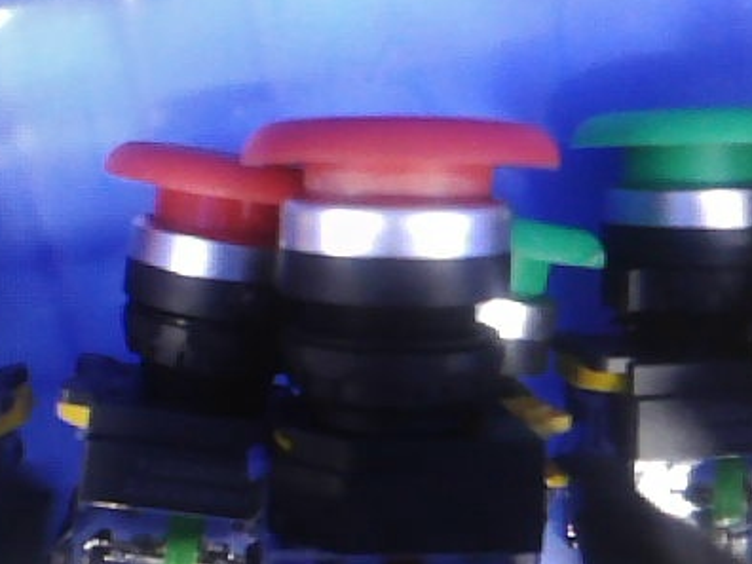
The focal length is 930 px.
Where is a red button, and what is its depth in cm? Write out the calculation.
Location: (215, 198)
Edge pixels: (191, 233), (208, 151)
Size in pixels = sqrt((208 - 191)**2 + (233 - 151)**2) = 84 px
Actual size ~ 1.2 cm
Distance = focal length * actual size / size in pixels = 930 * 1.2 / 84 = 13.3 cm
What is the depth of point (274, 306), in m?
0.13
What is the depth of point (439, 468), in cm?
11.0
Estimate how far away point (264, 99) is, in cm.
16.2
